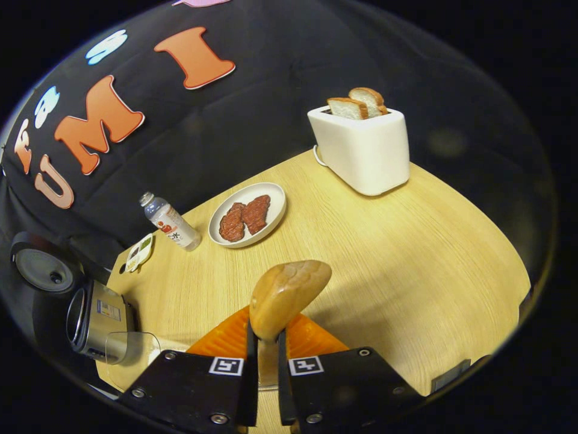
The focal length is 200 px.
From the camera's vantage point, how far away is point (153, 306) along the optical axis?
323 mm

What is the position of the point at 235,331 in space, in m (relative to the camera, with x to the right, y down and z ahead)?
(-0.029, 0.077, 0.092)

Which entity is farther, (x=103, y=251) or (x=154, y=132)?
(x=103, y=251)

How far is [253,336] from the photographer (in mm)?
90

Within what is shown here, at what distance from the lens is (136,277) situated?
0.441 metres

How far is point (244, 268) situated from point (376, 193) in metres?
0.275

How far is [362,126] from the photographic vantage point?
0.744ft

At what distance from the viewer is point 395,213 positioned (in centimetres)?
29.1

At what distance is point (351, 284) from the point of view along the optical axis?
0.769ft

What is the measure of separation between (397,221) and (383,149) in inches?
5.04

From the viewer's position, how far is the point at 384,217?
0.294 meters

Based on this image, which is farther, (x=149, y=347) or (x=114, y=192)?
(x=114, y=192)

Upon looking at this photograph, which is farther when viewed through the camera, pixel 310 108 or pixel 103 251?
pixel 103 251

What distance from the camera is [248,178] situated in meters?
0.616

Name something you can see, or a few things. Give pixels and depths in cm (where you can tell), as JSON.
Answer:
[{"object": "white toaster", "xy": [359, 150], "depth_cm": 25.8}, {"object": "small bottle", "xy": [172, 222], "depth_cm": 37.1}, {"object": "cooker", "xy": [96, 313]}, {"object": "wooden table", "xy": [407, 259], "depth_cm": 22.6}, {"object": "wooden spoon", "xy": [289, 289], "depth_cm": 8.7}, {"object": "small sauce dish", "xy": [139, 253], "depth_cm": 51.3}]

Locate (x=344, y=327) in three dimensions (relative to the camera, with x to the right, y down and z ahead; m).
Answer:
(0.074, 0.150, 0.193)

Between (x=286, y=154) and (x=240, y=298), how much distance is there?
0.493 meters

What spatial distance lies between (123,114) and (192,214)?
45.8 cm
